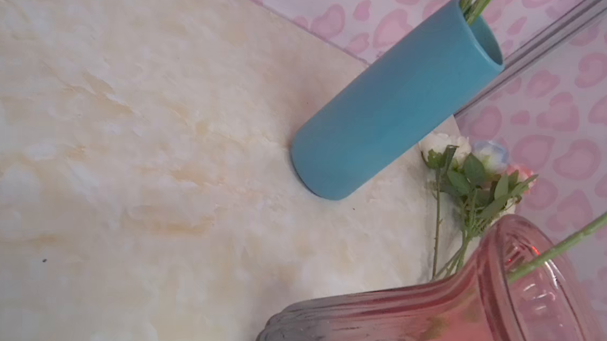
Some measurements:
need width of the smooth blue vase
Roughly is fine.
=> Looks like 83mm.
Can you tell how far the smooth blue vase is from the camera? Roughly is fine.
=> Estimated at 297mm.
